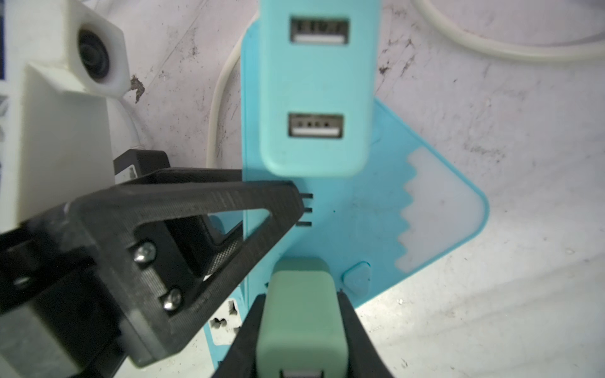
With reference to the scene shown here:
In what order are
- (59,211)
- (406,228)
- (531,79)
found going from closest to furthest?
(59,211)
(406,228)
(531,79)

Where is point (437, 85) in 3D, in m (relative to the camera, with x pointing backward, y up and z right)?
(-0.140, 0.060, 0.091)

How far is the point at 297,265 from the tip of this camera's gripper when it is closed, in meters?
0.02

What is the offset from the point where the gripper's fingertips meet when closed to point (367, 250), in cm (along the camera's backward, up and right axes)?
(-0.7, 2.0, 3.4)

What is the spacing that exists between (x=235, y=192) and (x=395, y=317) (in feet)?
0.49

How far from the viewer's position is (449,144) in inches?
5.49

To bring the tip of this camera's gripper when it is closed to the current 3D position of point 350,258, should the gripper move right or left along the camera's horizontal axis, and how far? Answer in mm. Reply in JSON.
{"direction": "right", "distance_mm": 26}

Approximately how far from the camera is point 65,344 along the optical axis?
0.07 m

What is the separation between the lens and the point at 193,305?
86 millimetres

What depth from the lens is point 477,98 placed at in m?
0.13

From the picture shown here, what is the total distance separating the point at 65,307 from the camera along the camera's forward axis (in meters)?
0.07

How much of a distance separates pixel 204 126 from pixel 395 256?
192mm

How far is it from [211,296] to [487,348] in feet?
0.58

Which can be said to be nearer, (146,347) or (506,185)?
(146,347)

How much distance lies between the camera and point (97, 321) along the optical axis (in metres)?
0.07

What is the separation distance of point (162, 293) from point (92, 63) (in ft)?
0.32

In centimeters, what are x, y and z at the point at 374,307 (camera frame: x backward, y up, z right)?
(-16.1, -8.8, 5.8)

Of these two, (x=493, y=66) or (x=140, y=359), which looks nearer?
(x=140, y=359)

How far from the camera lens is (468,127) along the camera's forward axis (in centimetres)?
13.5

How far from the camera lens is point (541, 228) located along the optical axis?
12.6 cm

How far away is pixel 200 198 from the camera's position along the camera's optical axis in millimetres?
84

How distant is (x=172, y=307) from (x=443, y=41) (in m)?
0.20

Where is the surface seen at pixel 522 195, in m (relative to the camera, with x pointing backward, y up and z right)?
(-0.128, -0.007, 0.135)

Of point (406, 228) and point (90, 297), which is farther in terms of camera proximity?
point (406, 228)

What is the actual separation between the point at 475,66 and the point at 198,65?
222 mm

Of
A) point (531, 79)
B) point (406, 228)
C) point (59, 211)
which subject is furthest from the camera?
point (531, 79)

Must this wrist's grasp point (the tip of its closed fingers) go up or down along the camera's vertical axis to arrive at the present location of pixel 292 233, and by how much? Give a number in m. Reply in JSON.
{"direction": "up", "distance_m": 0.028}
